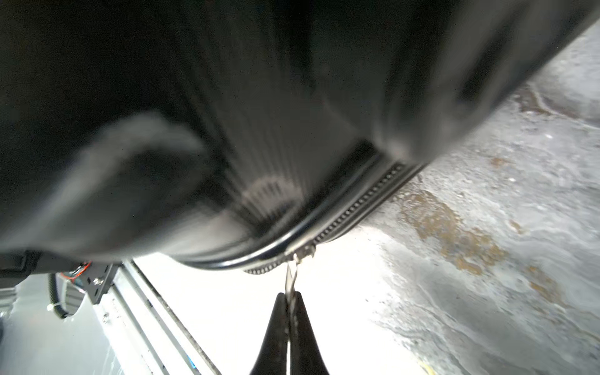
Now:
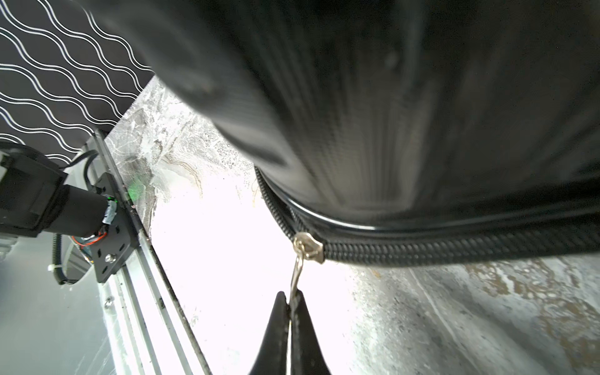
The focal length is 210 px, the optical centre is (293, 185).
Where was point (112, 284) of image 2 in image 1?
[106, 303]
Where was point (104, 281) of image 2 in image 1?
[98, 302]
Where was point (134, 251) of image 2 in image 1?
[118, 269]
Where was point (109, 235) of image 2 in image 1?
[94, 262]
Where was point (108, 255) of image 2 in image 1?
[95, 279]
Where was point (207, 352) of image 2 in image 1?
[189, 326]
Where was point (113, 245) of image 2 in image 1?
[99, 270]
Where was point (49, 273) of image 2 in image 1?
[50, 312]
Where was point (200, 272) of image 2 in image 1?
[174, 267]
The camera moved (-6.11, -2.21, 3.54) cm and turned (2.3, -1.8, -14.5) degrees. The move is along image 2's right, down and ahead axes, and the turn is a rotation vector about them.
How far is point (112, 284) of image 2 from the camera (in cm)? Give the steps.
Same point in image 1: (106, 303)
Lens distortion: small, but non-square pixels can throw off triangulation
Depth: about 28.1 cm
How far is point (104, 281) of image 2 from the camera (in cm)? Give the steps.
Same point in image 1: (98, 302)
Lens distortion: small, but non-square pixels can throw off triangulation
Depth: about 28.5 cm
